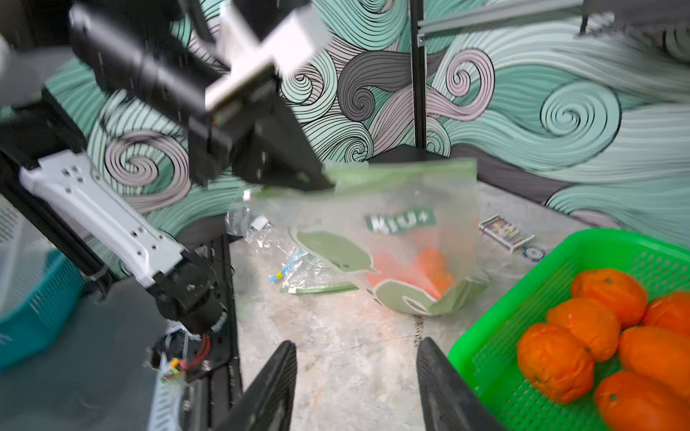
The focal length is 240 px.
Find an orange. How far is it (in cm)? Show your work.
Pixel: (554, 361)
Edges: (532, 385), (577, 340)
Size in the image = √((577 − 532)² + (385 − 340)²) = 64 px
Physical size ≈ 7.2 cm
Depth = focal length × physical size ÷ size in the image = 240 × 7.2 ÷ 64 = 27.0 cm
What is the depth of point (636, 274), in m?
0.35
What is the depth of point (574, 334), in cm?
29.5
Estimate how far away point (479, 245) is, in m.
0.52
